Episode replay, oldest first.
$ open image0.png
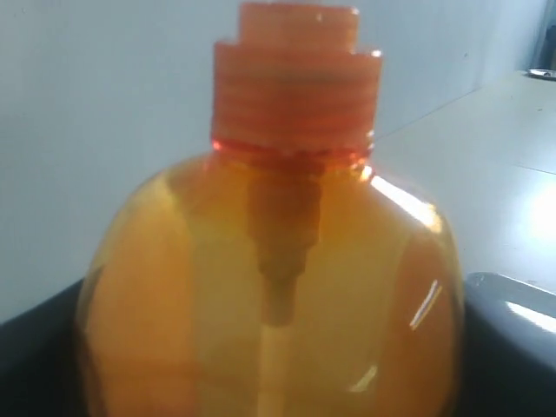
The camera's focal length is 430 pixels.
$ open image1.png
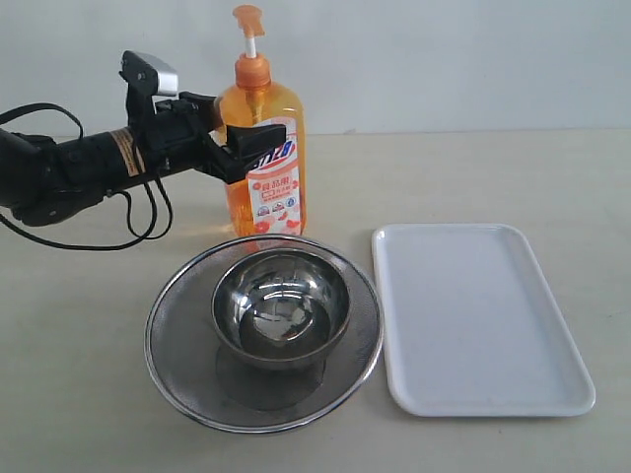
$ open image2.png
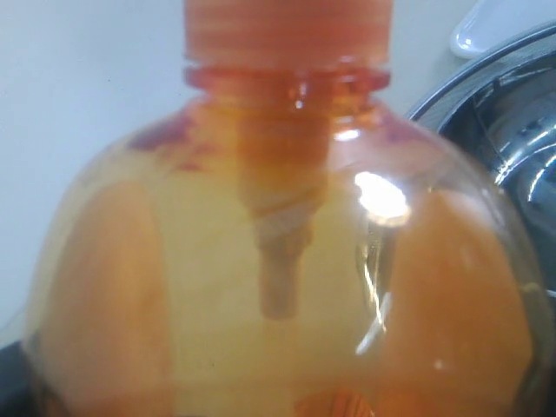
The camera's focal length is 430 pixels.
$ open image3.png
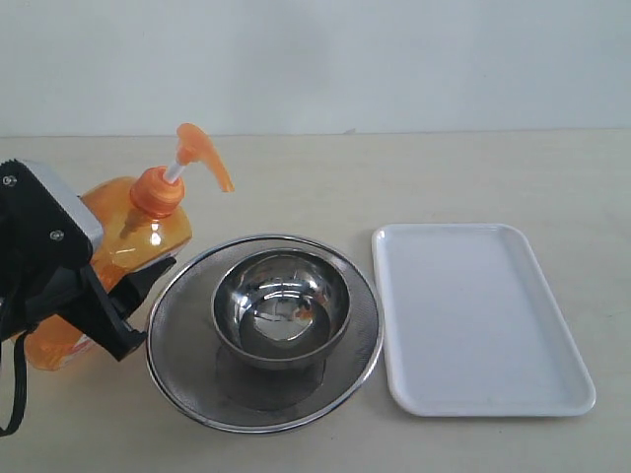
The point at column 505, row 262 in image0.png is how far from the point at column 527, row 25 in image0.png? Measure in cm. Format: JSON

{"result_cm": 121.9}

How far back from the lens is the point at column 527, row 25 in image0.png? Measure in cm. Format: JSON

{"result_cm": 134.7}

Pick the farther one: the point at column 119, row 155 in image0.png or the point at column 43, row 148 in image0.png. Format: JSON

{"result": "point at column 119, row 155 in image0.png"}

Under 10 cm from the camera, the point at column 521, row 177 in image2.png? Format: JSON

{"result": false}

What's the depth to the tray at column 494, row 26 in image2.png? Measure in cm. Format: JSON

{"result_cm": 36.1}

